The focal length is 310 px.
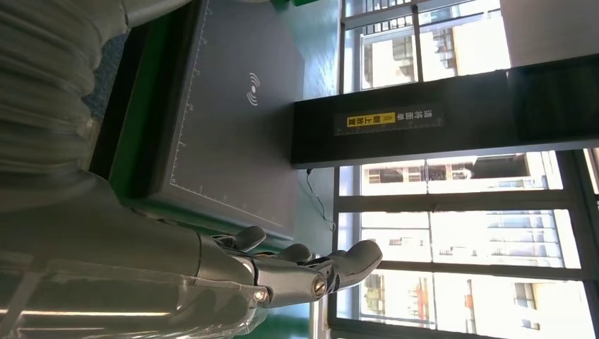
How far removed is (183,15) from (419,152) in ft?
1.36

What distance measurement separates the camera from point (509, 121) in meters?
0.48

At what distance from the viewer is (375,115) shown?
1.883 ft

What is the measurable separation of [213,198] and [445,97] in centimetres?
43.0

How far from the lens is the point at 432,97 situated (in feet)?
1.78

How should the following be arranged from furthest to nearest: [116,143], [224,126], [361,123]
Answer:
[361,123] > [224,126] > [116,143]

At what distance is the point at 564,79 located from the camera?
474 millimetres

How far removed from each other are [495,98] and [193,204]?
1.643 ft

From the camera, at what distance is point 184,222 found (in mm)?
358

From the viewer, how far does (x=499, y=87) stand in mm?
505

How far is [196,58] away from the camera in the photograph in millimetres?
361

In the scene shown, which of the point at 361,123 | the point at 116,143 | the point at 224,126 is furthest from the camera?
the point at 361,123

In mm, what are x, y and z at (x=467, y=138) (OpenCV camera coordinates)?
(281, -58, 500)

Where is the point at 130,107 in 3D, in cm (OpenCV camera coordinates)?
(-16.7, -6.6, 30.0)

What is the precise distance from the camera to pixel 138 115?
30.9 centimetres

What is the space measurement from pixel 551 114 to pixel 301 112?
1.386 ft

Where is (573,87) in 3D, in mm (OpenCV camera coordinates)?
(425, -133, 466)

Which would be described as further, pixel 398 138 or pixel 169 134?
pixel 398 138

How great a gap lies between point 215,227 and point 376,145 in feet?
1.05

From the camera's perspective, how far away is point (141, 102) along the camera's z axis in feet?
1.03

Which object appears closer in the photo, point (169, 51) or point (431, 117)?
point (169, 51)

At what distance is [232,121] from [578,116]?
1.680 ft
